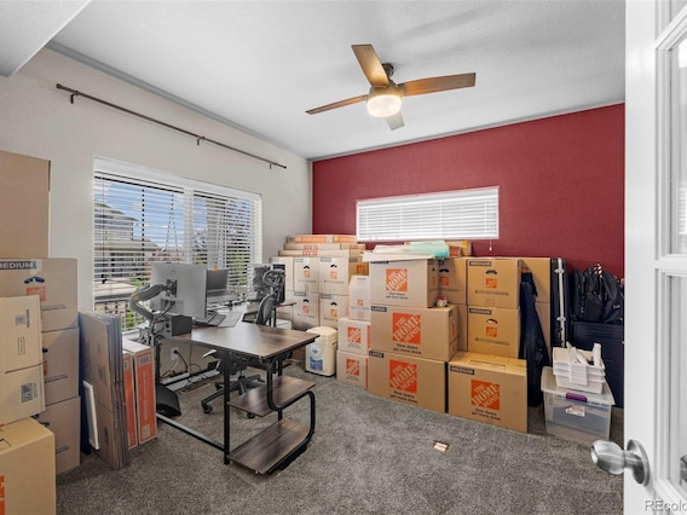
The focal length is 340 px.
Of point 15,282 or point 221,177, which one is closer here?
point 15,282

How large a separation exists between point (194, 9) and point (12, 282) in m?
1.87

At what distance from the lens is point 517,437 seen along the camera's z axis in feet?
7.89

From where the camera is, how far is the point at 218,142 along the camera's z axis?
3.63 metres

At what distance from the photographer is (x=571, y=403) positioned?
2413 mm

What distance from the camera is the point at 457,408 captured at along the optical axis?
271cm

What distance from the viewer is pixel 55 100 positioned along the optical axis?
239 cm

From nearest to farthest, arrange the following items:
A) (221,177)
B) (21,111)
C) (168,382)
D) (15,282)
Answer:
(15,282), (21,111), (168,382), (221,177)

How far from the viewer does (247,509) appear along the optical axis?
1672 millimetres

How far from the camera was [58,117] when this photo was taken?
242 cm

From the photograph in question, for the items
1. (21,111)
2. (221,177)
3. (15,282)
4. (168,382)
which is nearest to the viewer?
(15,282)

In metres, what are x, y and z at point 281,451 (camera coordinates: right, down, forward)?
(-0.39, 1.20, 2.07)

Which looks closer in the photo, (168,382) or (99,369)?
(99,369)

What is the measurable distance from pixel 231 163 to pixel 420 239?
8.10ft

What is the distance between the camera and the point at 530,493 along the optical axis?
184 cm

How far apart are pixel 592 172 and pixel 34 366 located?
464cm

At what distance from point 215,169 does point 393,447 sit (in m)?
3.14

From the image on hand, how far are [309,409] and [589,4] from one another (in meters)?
3.34

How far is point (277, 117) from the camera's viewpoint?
142 inches

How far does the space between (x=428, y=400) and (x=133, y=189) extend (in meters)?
3.20

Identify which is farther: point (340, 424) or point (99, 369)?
point (340, 424)

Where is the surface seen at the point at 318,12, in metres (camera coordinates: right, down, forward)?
(-0.15, -1.51, 2.06)

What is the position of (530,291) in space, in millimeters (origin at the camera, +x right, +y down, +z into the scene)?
(1705, 315, 3115)
